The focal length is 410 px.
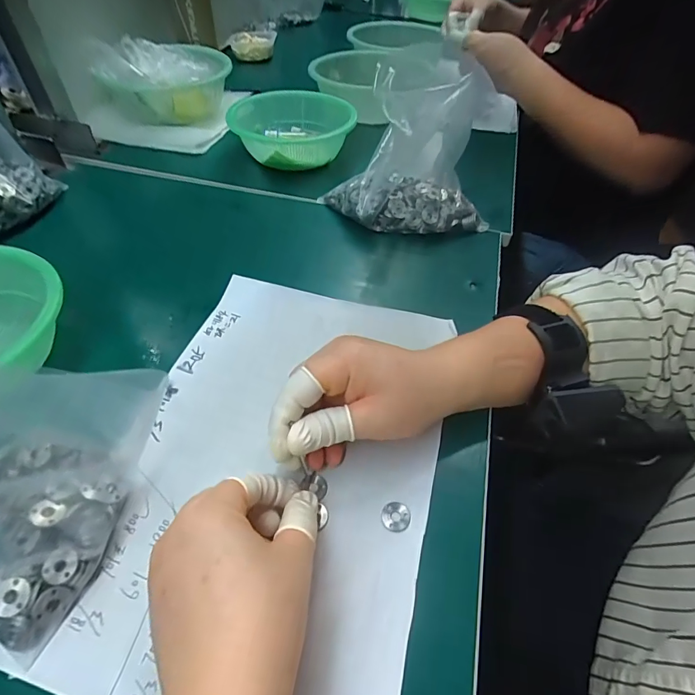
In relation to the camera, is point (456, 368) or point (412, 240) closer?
point (456, 368)

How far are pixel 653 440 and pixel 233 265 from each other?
493 millimetres

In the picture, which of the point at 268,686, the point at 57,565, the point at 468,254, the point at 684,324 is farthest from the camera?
the point at 468,254

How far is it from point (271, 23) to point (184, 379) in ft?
3.180

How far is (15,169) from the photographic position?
432 millimetres

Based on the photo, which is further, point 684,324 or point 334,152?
point 334,152

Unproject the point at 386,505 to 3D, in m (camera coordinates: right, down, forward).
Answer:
(0.024, 0.097, 0.256)

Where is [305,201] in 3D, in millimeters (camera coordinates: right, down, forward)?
(-49, -171, 486)

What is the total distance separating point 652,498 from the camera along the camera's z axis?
43.0cm

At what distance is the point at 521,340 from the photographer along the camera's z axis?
0.281 metres

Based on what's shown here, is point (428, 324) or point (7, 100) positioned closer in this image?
point (428, 324)

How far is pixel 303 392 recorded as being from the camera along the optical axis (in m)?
0.232

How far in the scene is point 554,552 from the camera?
17.85 inches

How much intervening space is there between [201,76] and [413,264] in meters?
0.467

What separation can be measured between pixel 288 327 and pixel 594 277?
240mm

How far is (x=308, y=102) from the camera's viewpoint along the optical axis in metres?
0.587

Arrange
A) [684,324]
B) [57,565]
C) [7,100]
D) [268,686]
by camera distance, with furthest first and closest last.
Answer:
[7,100] → [684,324] → [57,565] → [268,686]

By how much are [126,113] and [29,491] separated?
1.833 feet

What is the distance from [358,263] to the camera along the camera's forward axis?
1.378 feet

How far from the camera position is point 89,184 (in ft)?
1.645

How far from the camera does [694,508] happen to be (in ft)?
0.934

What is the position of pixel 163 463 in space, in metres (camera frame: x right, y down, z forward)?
(-0.120, 0.076, 0.271)

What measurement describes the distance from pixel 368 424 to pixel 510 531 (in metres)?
0.335
